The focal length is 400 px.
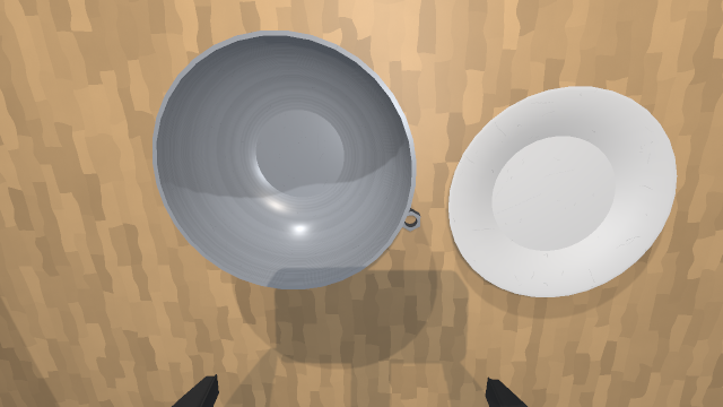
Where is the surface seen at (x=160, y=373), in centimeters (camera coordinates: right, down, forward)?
(-20.7, 17.6, 40.9)

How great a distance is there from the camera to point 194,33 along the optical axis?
0.30 metres

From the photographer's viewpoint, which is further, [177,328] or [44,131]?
[177,328]

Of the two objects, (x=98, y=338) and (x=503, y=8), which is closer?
(x=503, y=8)

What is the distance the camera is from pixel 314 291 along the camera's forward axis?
1.216ft

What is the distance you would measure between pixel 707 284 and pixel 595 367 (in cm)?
12.4

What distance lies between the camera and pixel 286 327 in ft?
1.26

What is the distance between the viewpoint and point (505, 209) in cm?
33.4

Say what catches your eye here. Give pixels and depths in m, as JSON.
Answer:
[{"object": "nut", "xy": [416, 223], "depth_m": 0.338}, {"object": "plate", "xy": [563, 191], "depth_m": 0.327}, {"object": "bowl", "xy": [284, 159], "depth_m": 0.327}]

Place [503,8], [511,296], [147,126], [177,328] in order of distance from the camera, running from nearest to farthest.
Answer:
[503,8]
[147,126]
[511,296]
[177,328]

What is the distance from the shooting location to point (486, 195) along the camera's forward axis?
328mm

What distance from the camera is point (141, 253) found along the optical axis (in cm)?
36.4

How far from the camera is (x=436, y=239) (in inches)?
13.75

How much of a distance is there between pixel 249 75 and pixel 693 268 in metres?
0.41

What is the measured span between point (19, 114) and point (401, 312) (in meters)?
0.37

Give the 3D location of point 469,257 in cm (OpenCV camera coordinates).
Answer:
(9.1, 4.5, 33.5)

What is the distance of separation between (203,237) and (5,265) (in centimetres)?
23.4

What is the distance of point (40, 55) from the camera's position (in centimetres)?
31.1
